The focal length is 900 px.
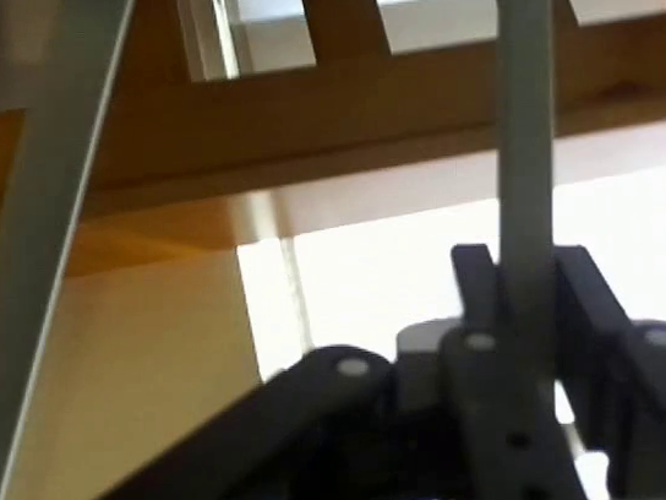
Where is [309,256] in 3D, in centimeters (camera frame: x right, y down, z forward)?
(-1.2, 0.3, 47.3)

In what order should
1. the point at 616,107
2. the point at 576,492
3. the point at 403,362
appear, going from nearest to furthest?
the point at 576,492
the point at 403,362
the point at 616,107

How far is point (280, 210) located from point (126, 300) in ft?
0.322

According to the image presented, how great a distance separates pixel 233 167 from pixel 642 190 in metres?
0.247

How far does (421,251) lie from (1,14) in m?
0.250

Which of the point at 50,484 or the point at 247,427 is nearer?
the point at 247,427

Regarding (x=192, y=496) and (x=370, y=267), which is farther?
(x=370, y=267)

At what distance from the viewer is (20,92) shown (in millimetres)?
463

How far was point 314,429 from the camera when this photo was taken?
0.355 feet

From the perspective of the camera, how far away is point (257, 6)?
1.606 ft

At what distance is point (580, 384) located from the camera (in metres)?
0.142

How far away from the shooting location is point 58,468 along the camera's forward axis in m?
0.450

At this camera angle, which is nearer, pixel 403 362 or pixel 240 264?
pixel 403 362

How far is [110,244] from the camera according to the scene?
439 millimetres

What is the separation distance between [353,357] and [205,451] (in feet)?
0.086

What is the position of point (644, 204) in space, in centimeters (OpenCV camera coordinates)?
(18.0, -2.7, 51.1)

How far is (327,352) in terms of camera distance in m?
0.122

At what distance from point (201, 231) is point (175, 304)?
49 millimetres

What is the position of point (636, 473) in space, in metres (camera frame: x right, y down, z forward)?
(0.041, 0.030, 0.123)

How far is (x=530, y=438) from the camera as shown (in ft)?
0.322

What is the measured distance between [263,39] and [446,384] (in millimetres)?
395

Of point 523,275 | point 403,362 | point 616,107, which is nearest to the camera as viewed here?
point 403,362

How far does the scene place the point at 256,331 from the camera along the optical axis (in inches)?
18.20
